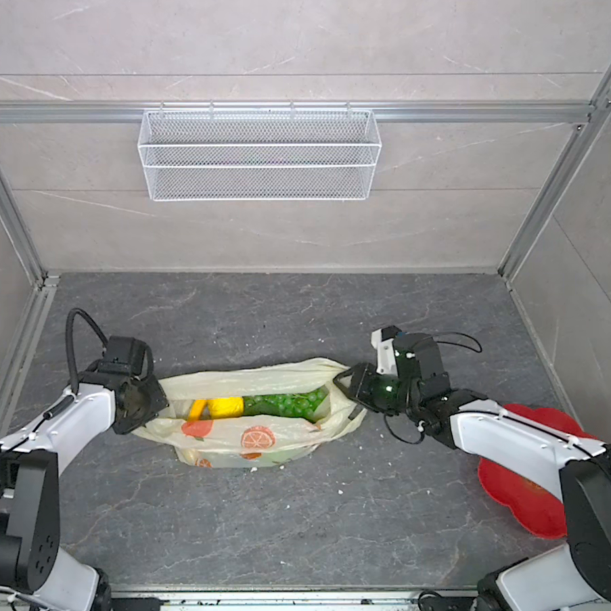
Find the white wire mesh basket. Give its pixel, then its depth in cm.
(295, 160), 90.2 cm
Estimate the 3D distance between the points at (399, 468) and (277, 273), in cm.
54.7
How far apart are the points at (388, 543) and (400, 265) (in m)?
0.680
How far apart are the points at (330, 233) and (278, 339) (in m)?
0.292
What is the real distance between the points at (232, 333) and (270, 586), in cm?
51.1
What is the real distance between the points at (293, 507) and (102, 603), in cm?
34.5
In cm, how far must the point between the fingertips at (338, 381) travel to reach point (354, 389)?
10.5
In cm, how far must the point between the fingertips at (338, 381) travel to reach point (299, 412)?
10.6
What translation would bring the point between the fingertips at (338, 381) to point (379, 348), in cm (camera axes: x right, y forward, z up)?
6.0, -6.1, 6.4
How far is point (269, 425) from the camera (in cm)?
82.9
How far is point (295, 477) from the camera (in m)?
0.902
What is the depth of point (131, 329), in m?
1.131
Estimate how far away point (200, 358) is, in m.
1.074
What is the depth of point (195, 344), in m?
1.093
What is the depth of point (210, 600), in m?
0.786
